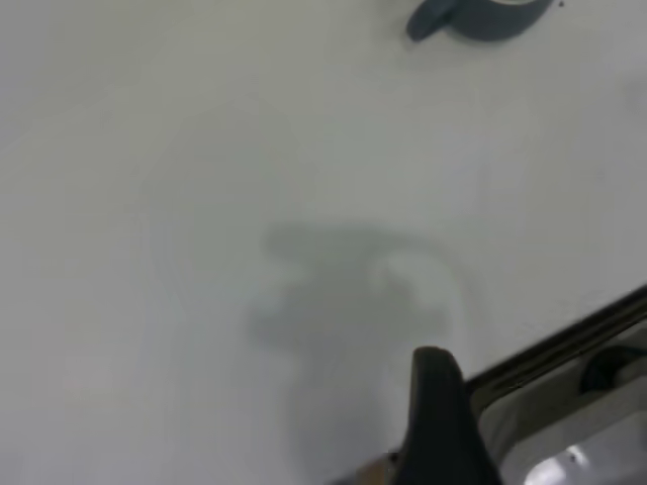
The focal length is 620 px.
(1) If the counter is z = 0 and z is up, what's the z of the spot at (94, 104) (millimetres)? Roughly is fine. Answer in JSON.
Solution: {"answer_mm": 0}
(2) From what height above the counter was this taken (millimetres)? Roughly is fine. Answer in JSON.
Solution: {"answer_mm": 529}
